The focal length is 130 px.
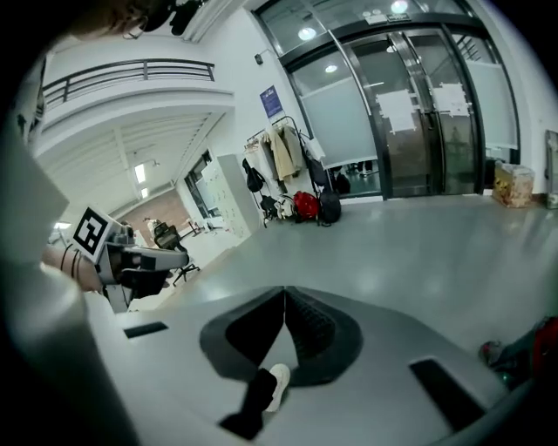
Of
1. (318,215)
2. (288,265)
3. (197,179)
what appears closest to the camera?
(288,265)

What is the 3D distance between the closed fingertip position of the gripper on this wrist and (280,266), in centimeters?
133.9

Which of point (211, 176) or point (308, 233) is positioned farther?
point (211, 176)

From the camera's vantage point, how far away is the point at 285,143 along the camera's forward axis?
1561 millimetres

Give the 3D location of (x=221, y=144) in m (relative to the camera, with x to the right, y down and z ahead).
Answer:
(-1.407, -1.750, 2.644)

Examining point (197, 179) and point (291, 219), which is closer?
point (291, 219)

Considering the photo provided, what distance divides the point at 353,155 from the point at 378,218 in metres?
1.059

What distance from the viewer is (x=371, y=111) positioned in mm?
1292

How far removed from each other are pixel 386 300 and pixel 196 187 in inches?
257.09

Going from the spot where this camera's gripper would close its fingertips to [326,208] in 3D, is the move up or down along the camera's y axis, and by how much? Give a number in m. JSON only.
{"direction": "up", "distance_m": 0.200}

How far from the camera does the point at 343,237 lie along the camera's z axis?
4.630 ft

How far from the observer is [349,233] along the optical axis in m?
1.443

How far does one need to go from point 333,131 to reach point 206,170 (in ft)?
8.901

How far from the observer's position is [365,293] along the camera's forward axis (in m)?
0.758

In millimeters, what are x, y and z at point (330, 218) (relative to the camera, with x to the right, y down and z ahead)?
(660, -18, 1737)

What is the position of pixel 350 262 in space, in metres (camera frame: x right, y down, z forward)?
(0.606, 0.383, 1.059)

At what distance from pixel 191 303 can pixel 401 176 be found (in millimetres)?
3352

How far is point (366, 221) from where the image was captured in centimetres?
149.5

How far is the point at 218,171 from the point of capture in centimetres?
243.4

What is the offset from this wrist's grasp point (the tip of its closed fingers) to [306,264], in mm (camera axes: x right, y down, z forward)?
(243, 392, 1144)

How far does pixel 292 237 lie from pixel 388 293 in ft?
4.310

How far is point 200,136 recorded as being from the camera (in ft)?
9.087

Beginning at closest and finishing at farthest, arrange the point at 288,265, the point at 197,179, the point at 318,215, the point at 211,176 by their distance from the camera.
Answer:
the point at 288,265 < the point at 318,215 < the point at 211,176 < the point at 197,179

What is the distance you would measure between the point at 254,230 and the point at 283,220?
83.7 centimetres

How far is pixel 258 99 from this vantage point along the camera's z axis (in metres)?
1.730

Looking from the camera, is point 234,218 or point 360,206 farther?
point 234,218

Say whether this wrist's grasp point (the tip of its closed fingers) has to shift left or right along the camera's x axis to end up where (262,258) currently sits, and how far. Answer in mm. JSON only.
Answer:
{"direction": "left", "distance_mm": 244}
